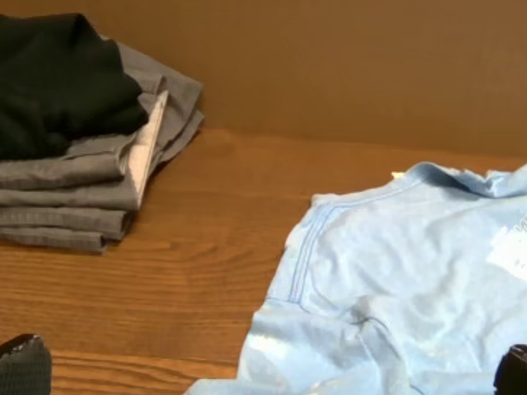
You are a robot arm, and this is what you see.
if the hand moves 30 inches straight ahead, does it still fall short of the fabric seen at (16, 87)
no
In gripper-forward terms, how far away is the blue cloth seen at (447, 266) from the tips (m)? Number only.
0.266
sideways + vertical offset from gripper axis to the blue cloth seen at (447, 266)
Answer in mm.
right 146 and down 160
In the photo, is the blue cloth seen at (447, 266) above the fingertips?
yes
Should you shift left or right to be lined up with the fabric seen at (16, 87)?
left
